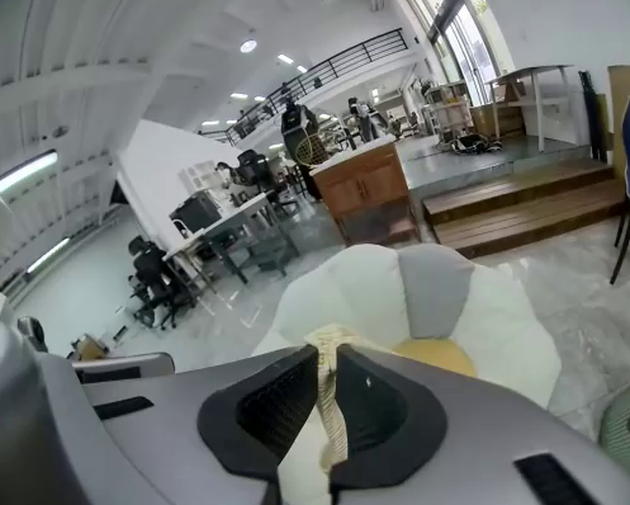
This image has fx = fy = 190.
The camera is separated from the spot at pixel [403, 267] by 0.593 m.
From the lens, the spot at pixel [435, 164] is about 1.749 m away.
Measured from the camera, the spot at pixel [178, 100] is 4.534 m away.
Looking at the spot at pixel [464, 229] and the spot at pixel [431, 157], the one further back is the spot at pixel [431, 157].
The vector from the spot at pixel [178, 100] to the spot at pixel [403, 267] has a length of 7.915 m.
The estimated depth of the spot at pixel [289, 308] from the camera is 0.573 m.
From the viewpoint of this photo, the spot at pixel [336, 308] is 0.569 m away.
